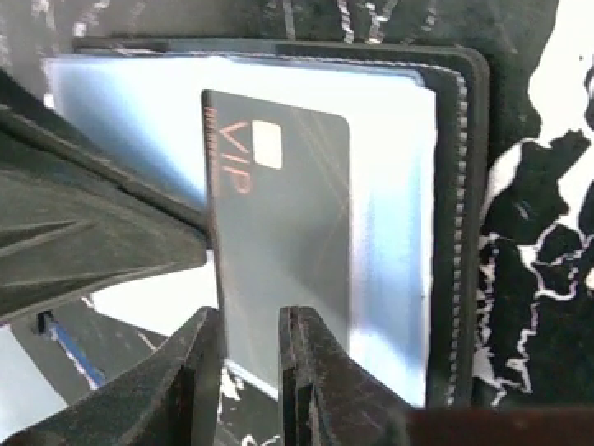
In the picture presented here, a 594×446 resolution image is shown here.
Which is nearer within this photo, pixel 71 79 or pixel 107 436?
pixel 107 436

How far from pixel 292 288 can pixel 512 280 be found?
58 mm

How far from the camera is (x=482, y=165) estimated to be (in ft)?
0.430

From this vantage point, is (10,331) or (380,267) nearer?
(380,267)

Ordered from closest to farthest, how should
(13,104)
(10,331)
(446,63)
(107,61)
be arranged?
(446,63)
(13,104)
(107,61)
(10,331)

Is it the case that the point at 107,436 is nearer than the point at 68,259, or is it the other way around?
the point at 107,436

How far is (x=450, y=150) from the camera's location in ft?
0.419

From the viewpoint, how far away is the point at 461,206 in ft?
0.431

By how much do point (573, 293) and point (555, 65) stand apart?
0.044 m

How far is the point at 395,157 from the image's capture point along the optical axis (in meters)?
0.133

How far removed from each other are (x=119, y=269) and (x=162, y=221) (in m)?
0.022

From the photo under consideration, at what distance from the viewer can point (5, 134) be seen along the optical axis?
0.563 feet

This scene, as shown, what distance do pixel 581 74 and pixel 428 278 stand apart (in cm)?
5.0

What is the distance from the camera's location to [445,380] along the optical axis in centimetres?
14.9

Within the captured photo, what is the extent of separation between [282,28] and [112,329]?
0.194 meters

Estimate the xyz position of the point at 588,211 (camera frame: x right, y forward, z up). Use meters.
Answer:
(0.054, 0.120, 0.002)

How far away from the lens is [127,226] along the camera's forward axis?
0.181 metres

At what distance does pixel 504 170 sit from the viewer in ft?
0.426

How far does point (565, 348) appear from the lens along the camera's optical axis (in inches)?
5.19

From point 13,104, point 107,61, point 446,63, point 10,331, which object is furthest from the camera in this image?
point 10,331

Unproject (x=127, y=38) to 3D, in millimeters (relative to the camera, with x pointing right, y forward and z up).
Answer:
(-56, 213, 60)

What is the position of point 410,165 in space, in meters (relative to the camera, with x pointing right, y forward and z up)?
(0.023, 0.131, 0.012)

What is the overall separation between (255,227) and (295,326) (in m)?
0.047
